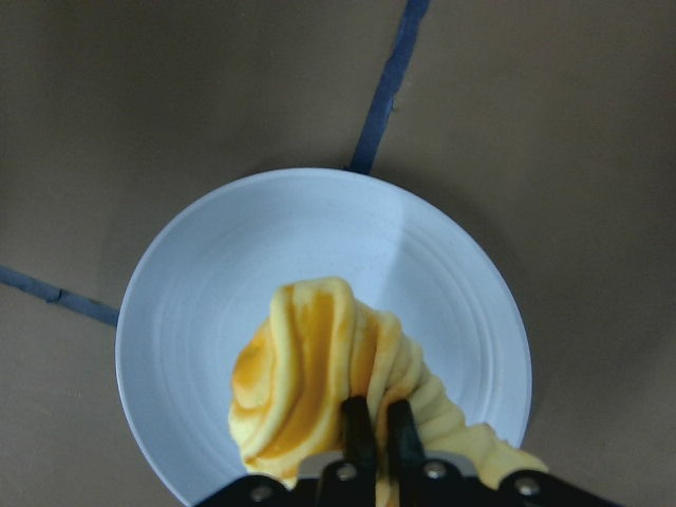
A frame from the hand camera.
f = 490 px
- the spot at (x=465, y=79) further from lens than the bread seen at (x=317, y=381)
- Yes.
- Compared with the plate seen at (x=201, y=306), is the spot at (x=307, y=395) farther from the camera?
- No.
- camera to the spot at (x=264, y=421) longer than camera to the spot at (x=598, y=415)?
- No.
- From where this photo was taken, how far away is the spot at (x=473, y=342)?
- Around 0.235 m.
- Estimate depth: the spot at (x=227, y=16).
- Around 0.231 m.
